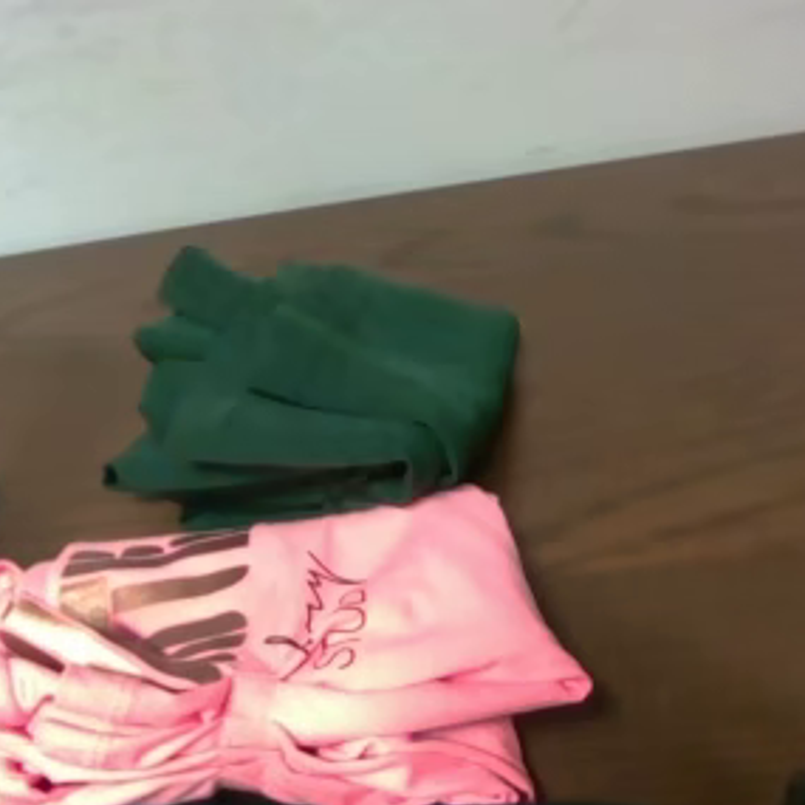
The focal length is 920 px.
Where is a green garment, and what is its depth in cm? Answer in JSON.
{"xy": [331, 371], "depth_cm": 34.0}
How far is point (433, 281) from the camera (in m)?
0.49
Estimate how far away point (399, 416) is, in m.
0.33
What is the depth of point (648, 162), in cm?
55.3
